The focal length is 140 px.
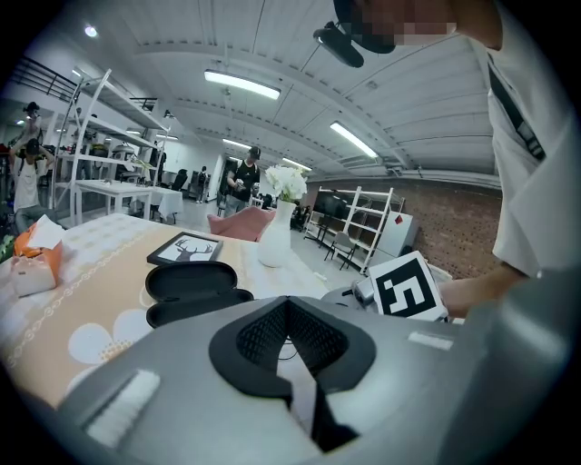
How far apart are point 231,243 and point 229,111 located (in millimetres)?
3791

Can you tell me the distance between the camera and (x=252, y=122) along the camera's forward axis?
9.889ft

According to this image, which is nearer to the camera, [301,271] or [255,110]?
[301,271]

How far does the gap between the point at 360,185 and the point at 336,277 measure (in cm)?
332.4

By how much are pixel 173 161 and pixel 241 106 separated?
392.2 cm

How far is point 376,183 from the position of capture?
365.3 cm

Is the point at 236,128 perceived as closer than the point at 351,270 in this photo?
No

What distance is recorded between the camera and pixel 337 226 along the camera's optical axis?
4512 millimetres

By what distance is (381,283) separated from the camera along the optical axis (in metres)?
0.13

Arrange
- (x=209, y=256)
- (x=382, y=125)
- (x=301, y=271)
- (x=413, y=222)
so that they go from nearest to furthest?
(x=209, y=256), (x=301, y=271), (x=382, y=125), (x=413, y=222)

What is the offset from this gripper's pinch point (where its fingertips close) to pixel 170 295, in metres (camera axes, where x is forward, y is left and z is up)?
(0.063, 0.203, -0.058)

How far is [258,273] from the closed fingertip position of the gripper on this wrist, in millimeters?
270

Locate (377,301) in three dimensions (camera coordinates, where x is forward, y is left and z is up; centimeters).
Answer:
(12.1, -9.7, -7.8)

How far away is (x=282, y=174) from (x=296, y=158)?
5.33 meters

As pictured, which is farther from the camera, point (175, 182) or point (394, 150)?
point (175, 182)

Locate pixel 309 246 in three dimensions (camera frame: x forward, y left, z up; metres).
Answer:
(4.037, -0.661, -0.519)

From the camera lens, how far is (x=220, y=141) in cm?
441.4

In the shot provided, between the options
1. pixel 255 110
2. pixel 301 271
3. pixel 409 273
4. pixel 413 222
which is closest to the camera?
pixel 409 273

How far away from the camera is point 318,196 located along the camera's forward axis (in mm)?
4920

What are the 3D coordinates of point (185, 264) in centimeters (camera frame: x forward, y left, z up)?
(22.9, 20.0, -7.0)

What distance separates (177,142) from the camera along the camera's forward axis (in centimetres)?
409.0

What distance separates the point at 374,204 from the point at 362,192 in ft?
2.21

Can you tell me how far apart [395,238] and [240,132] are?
17.436 feet

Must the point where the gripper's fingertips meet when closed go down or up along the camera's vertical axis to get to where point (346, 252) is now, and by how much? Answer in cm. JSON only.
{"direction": "down", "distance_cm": 48.0}

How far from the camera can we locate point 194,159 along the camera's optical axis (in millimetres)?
4543

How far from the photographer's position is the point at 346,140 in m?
2.95

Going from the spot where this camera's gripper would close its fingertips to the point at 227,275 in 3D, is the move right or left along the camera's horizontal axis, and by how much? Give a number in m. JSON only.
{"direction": "left", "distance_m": 0.137}
